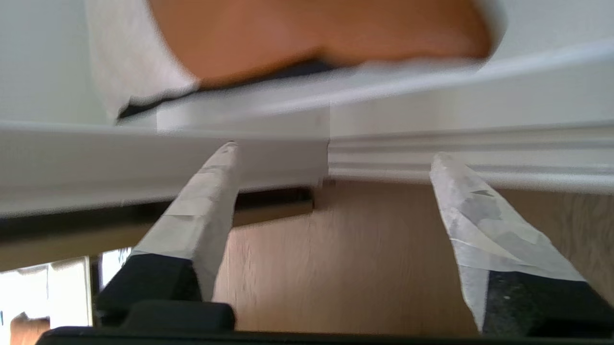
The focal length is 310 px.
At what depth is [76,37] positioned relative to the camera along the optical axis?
1.448 ft

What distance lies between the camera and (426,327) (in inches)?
28.71

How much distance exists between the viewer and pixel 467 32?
111 millimetres

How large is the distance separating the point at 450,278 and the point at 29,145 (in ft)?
2.623

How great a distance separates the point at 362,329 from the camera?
2.814 ft

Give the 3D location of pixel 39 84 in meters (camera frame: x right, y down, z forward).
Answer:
(-0.372, -0.122, 0.421)

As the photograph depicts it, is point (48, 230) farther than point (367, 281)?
No

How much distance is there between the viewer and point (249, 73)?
191 millimetres

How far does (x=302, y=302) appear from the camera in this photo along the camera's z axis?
105.4 cm

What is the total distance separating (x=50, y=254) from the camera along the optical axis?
0.546m

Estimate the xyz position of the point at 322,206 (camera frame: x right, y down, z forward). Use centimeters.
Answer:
(4.0, 9.9, 92.9)

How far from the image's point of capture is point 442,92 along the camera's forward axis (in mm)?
600

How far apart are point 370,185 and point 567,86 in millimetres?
444

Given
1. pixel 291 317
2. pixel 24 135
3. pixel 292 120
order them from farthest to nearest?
pixel 291 317
pixel 292 120
pixel 24 135

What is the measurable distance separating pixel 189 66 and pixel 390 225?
0.661m

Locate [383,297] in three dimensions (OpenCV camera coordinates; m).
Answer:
(0.198, 0.329, 0.813)

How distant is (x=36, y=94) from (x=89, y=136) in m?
0.082

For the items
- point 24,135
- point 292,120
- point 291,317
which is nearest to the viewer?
point 24,135

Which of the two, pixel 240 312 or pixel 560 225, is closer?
pixel 560 225

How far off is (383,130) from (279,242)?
1.960ft

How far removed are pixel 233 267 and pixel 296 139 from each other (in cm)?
83.8

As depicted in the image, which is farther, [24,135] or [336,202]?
[336,202]

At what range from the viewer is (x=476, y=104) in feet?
1.841
